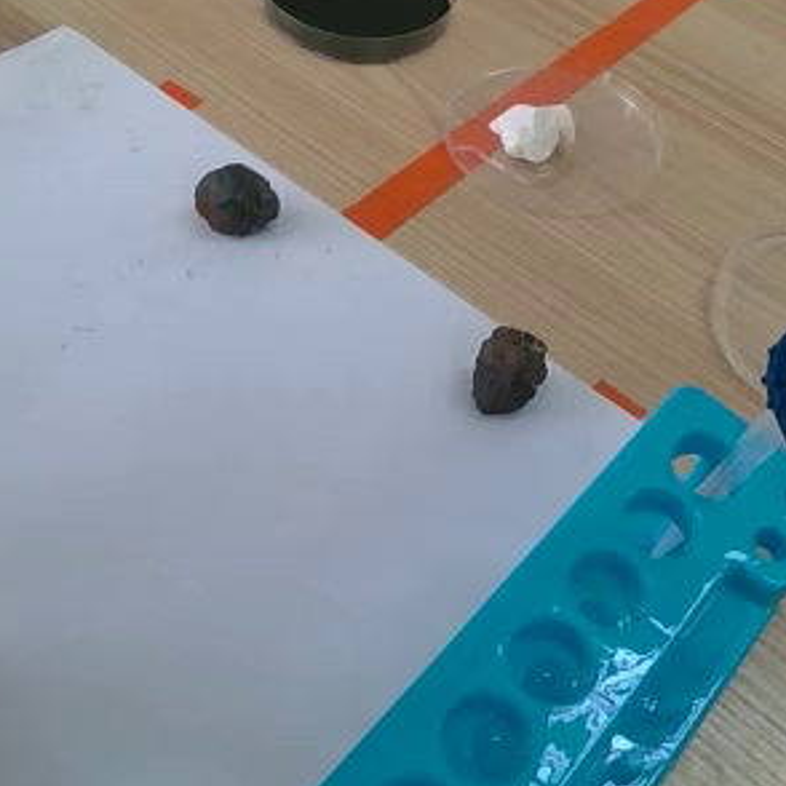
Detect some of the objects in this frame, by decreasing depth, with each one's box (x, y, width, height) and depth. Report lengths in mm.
1. clear petri dish: [433, 67, 230, 150], 434 mm
2. white chalk piece: [492, 104, 83, 62], 416 mm
3. dark brown rock: [195, 163, 86, 75], 368 mm
4. dark brown rock: [471, 326, 77, 88], 333 mm

